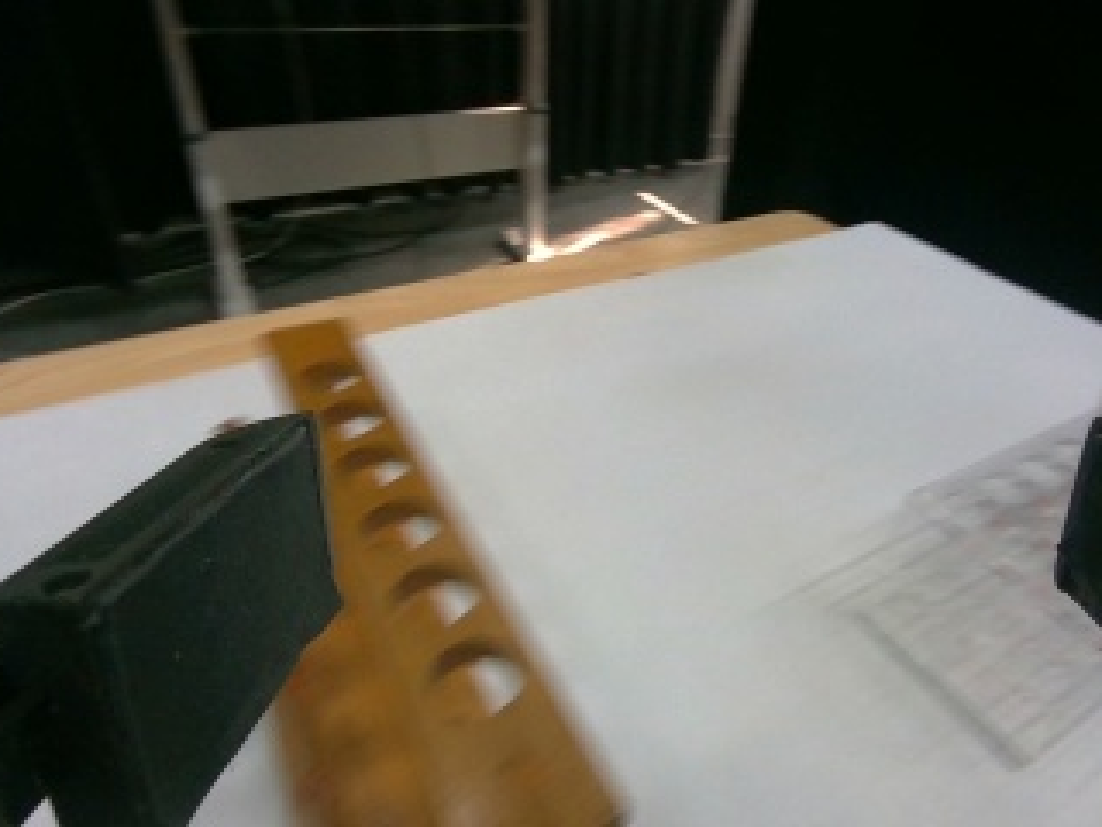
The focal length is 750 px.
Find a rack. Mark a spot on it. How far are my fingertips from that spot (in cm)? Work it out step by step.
Where the fingertips would meet: pixel (687, 463), depth: about 11.4 cm
Rack: pixel (297, 160), depth: about 163.2 cm
Forward = object depth - fingertip depth = 163.2 - 11.4 = 151.8 cm
Right of the fingertips: about -72.5 cm
Down from the fingertips: about -56.4 cm
Total distance = sqrt(forward^2 + right^2 + down^2) = sqrt(151.8^2 + (-72.5)^2 + (-56.4)^2) = 177.4 cm
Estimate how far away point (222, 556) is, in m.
0.068
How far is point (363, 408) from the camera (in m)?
0.272
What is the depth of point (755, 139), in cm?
158.9
